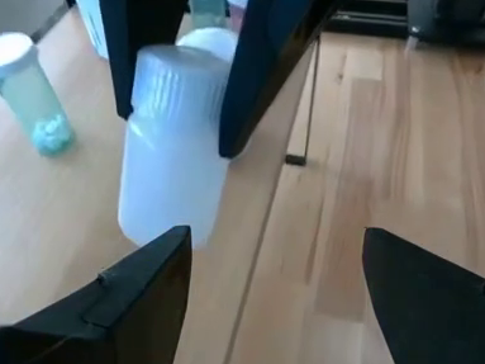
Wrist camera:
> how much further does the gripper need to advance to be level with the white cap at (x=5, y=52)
10.0 centimetres
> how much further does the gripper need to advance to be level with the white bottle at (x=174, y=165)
1.8 centimetres
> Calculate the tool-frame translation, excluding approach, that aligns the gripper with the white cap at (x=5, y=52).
left by 12.3 centimetres, then up by 4.5 centimetres
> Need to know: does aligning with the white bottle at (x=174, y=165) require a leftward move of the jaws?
yes
